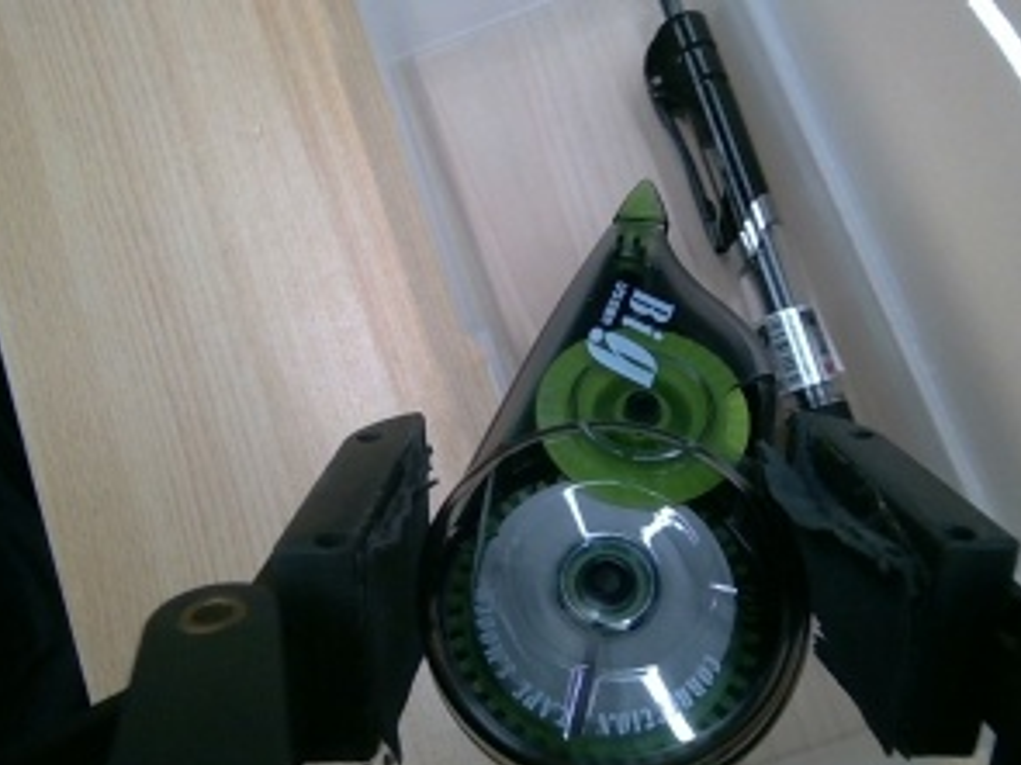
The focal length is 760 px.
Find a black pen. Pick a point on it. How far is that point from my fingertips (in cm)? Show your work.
Where the fingertips would meet: at (601, 459), depth ≈ 11.2 cm
Black pen: at (687, 84), depth ≈ 15.5 cm
Ahead = object depth - fingertip depth = 15.5 - 11.2 = 4.3 cm
Right of the fingertips ≈ 2.1 cm
Down from the fingertips ≈ -7.5 cm
Distance = √(ahead² + right² + down²) = √(4.3² + 2.1² + (-7.5)²) = 8.9 cm
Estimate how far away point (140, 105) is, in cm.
17.7
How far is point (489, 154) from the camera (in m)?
0.166
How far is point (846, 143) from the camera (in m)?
0.157
